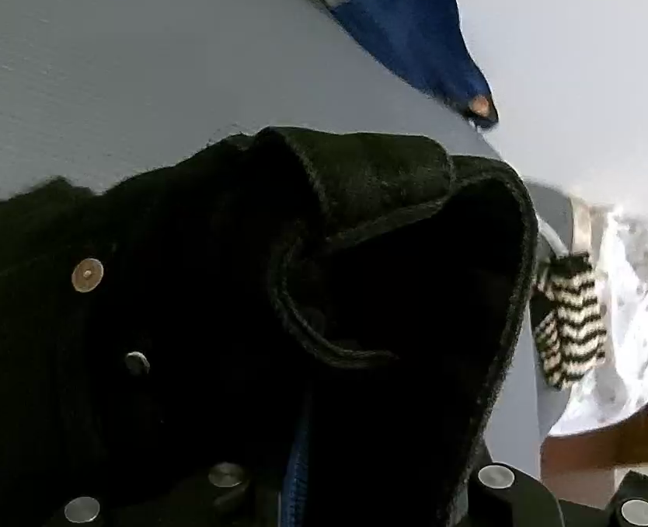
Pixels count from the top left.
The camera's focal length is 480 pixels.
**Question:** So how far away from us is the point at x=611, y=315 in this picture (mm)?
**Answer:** The camera is 1015 millimeters from the point at x=611, y=315.

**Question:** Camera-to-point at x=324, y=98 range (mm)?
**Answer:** Around 425 millimeters.

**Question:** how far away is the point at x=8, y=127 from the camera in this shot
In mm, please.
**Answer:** Roughly 208 millimeters from the viewpoint.

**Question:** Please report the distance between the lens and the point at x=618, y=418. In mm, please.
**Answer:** Approximately 1076 millimeters.

